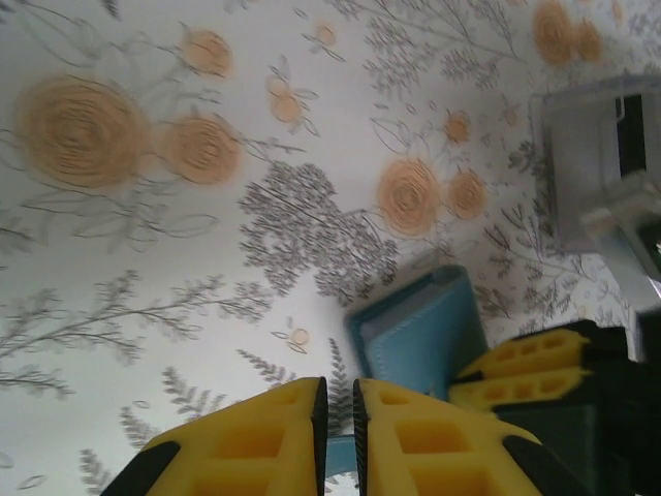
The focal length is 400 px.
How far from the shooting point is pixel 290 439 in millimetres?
63

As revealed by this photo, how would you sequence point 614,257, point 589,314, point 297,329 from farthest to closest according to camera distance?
point 589,314 → point 297,329 → point 614,257

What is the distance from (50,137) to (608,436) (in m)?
0.225

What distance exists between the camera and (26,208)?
5.29 inches

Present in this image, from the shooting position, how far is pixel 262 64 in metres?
0.174

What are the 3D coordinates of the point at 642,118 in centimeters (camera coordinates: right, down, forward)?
(18.5, -7.8, 23.9)

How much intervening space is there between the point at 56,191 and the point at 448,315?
0.561 ft

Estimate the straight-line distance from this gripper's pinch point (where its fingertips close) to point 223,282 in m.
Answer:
0.089

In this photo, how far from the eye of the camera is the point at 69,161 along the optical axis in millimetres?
140

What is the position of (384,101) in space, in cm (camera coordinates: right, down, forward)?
(2.6, -7.5, 20.5)

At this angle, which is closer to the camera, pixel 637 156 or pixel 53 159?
pixel 53 159

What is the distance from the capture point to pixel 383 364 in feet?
0.566

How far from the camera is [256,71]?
0.173 meters

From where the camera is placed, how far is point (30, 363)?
0.135 meters

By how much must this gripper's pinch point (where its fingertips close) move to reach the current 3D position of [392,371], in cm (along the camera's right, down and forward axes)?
(2.4, 1.9, 8.1)

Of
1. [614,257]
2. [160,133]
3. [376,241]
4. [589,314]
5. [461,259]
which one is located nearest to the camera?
[614,257]

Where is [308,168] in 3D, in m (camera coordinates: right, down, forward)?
(-0.012, -0.036, 0.184)

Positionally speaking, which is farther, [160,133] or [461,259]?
[461,259]

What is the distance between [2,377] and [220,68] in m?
0.137

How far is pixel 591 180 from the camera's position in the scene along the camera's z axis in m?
0.248

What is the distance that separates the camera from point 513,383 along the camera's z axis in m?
0.170

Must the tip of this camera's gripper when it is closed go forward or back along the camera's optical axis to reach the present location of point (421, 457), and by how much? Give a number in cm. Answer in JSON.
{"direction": "back", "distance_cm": 3.6}

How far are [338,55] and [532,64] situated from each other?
14.9 cm

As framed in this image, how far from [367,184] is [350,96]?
4.3cm

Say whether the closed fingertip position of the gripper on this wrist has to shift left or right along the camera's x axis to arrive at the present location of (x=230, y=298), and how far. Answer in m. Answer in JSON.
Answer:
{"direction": "left", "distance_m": 0.045}

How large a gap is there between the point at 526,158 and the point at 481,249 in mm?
72

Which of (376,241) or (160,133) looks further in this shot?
(376,241)
